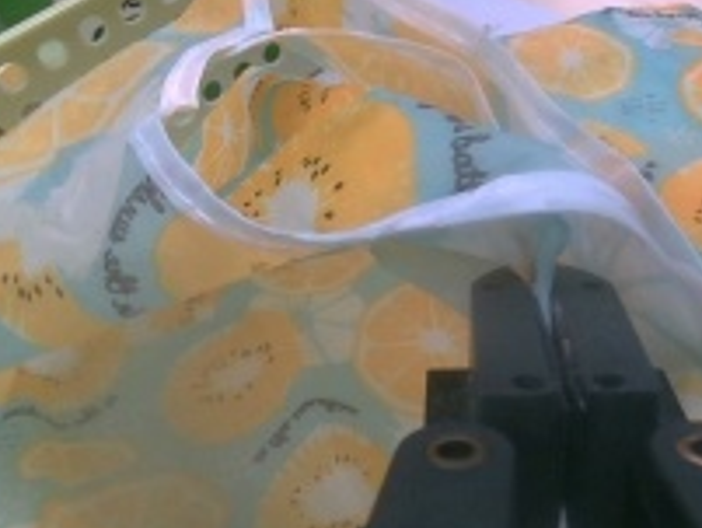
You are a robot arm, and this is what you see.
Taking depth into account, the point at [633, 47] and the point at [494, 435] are 27 centimetres apart.
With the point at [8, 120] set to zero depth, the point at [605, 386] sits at -18 centimetres.
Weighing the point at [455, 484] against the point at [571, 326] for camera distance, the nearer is the point at [455, 484].
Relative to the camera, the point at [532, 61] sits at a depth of 31 centimetres.
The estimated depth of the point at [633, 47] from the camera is 30 centimetres.
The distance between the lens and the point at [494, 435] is 7 centimetres.
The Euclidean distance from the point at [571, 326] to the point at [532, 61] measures 24 centimetres.
